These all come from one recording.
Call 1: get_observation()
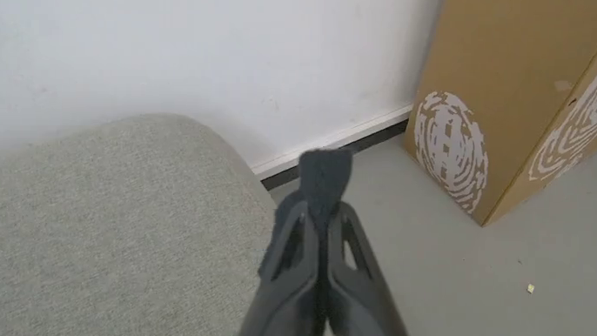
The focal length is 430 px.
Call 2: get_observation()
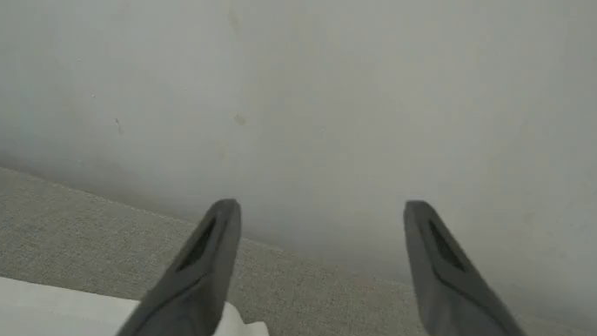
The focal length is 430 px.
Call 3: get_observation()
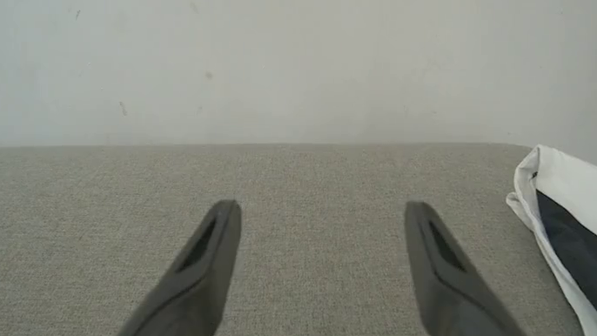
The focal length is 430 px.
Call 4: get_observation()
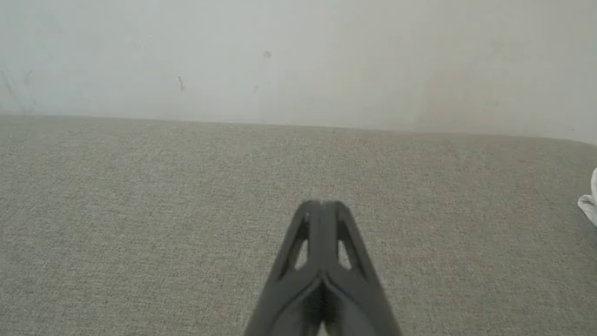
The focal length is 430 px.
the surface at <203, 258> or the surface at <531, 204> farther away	The surface at <531, 204>
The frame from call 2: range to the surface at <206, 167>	43.1 cm
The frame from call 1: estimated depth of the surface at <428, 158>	84.5 cm
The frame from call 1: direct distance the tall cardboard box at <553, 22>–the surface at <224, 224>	47.0 cm
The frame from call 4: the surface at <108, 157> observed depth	39.7 cm
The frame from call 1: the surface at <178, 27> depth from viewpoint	52.6 cm
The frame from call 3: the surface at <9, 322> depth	25.6 cm
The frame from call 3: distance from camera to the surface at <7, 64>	58.3 cm
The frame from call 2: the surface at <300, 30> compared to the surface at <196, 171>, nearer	The surface at <300, 30>
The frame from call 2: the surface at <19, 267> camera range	29.1 cm
